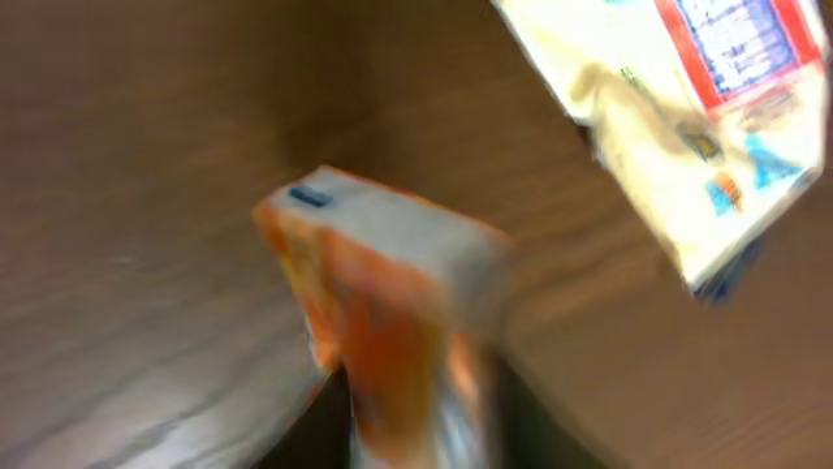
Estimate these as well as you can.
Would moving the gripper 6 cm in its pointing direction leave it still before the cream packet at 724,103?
yes
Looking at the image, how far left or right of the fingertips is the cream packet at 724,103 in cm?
Approximately 12.6 cm right.
